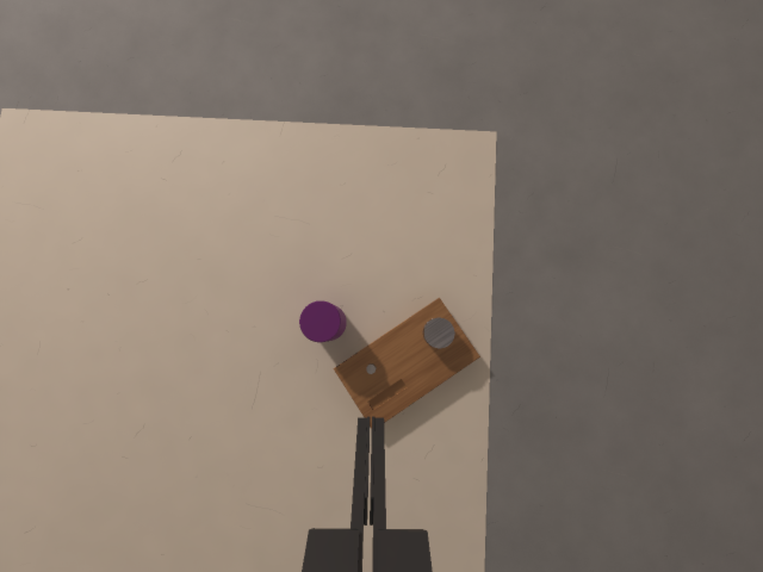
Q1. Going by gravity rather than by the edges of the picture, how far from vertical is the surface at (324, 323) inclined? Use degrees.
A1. 90

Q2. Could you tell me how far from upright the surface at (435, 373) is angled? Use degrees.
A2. 90

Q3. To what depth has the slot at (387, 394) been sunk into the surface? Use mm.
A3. 3

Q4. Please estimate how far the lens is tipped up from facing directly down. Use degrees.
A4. 7

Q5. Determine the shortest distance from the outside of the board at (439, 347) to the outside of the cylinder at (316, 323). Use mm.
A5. 18

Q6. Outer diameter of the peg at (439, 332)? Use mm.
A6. 23

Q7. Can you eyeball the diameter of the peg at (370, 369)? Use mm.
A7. 7

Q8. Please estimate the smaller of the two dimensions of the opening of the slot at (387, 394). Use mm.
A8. 8

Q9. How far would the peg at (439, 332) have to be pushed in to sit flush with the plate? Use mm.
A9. 12

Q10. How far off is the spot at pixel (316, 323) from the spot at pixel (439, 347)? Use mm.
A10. 93

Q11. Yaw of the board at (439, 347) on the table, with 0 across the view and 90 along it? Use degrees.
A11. 34

